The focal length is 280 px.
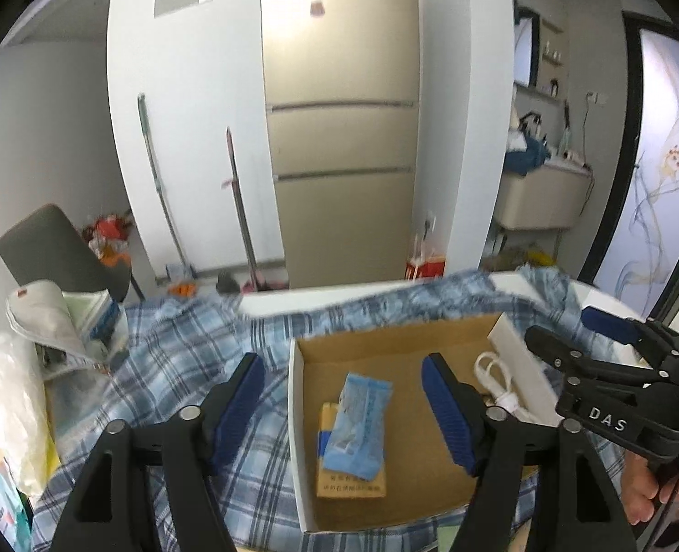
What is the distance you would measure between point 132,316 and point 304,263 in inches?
34.02

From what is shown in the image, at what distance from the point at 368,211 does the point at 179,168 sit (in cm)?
104.0

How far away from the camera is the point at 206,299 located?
0.345 m

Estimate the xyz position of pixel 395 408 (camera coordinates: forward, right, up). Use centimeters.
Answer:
(24.4, 5.4, -12.6)

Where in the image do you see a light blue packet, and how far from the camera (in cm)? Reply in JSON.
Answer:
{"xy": [357, 426], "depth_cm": 18.3}

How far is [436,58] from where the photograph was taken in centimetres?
99.4

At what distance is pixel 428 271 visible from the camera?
1341 mm

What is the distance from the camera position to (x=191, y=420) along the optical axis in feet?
0.220

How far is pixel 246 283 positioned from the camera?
1561 millimetres

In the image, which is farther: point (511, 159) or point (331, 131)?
point (511, 159)

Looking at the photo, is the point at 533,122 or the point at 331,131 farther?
the point at 533,122

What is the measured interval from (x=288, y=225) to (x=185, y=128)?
2.710 ft

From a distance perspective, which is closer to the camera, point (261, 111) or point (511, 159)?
point (511, 159)

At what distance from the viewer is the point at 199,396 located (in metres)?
0.233

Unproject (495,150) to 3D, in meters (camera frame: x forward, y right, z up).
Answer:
(1.020, 0.690, 0.566)

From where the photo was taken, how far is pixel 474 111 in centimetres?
91.0

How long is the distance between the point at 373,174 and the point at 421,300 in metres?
0.710

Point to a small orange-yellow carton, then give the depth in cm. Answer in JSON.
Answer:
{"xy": [351, 478], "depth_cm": 17.2}

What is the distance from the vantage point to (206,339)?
304 millimetres
